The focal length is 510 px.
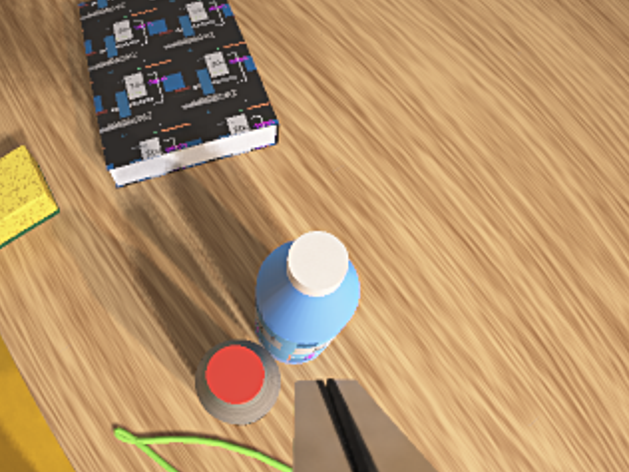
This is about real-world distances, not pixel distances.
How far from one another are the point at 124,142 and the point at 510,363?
0.379m

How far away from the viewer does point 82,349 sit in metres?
0.372

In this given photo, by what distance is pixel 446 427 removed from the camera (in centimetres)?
38.3

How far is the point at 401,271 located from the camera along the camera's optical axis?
427 mm

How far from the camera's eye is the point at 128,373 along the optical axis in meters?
0.370

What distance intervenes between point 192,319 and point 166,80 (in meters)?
0.215

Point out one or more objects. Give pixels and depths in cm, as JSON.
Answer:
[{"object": "bottle", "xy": [299, 307], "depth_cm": 26.8}, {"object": "book", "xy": [172, 78], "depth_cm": 43.5}]

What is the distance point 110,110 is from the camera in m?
0.417

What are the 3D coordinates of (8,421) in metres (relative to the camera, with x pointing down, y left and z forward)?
(0.468, 0.758, 1.060)

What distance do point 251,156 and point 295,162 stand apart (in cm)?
4.0

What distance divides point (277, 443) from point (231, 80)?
31.0cm

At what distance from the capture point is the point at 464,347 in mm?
409

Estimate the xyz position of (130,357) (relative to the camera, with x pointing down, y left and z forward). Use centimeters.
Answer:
(9.6, 14.4, 37.5)

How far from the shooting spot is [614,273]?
0.453m

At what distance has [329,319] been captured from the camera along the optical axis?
27.7cm
